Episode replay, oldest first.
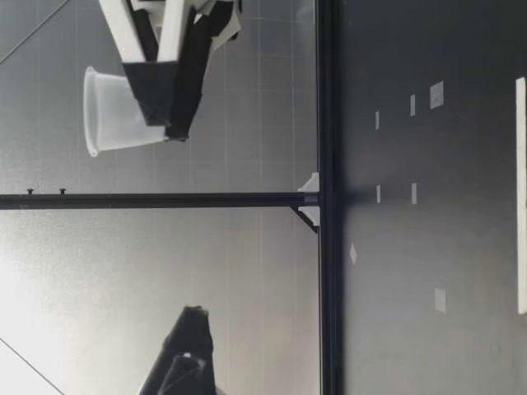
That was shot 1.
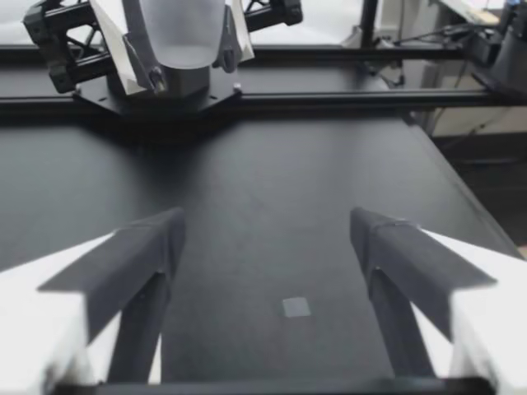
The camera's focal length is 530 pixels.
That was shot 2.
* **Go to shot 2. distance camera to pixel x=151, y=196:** 0.503 meters
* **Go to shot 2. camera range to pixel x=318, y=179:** 0.541 meters
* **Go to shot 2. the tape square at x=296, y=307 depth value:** 0.401 meters
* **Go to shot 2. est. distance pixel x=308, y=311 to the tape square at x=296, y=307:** 0.010 meters
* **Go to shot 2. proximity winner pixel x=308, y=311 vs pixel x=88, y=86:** Pixel x=308, y=311
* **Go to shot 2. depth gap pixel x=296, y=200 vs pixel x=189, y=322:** 0.128 meters
